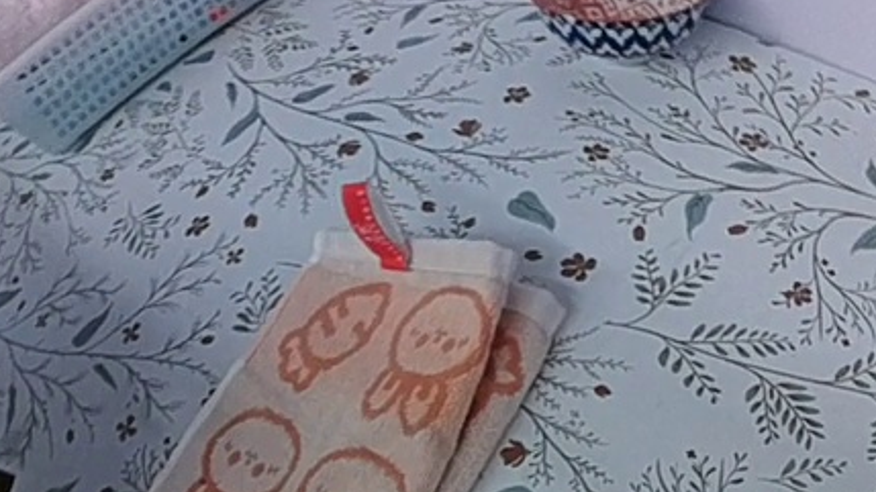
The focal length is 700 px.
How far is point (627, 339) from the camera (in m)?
0.313
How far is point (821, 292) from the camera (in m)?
0.313
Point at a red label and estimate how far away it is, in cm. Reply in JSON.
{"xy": [372, 223], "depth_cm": 30.3}
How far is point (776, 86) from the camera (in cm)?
39.2
